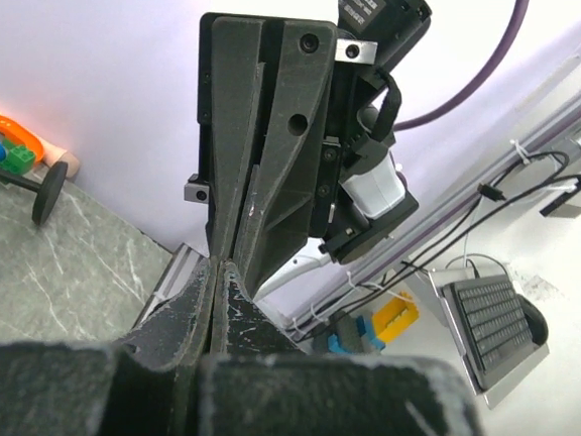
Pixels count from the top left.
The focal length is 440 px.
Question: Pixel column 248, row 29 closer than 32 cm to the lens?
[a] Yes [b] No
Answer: [a] Yes

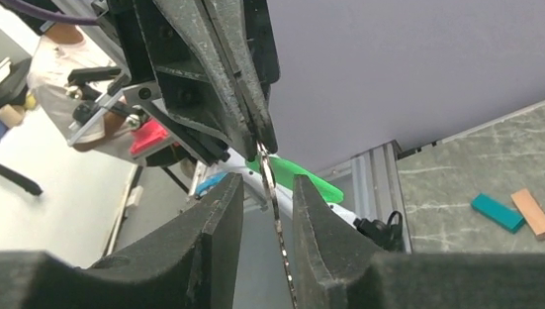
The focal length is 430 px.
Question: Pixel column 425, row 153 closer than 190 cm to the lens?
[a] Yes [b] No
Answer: [a] Yes

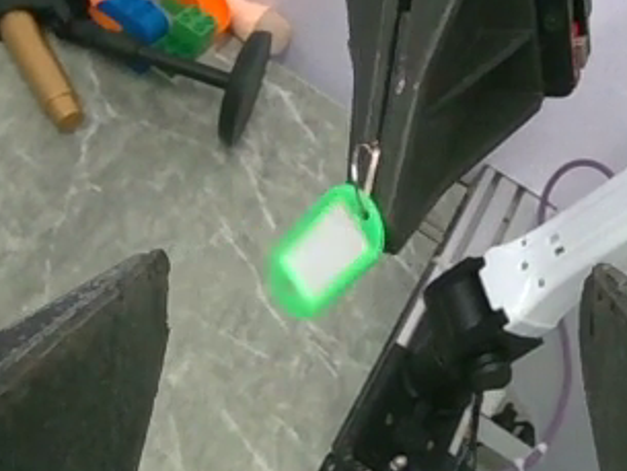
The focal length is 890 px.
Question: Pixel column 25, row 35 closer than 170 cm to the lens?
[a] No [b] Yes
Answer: [b] Yes

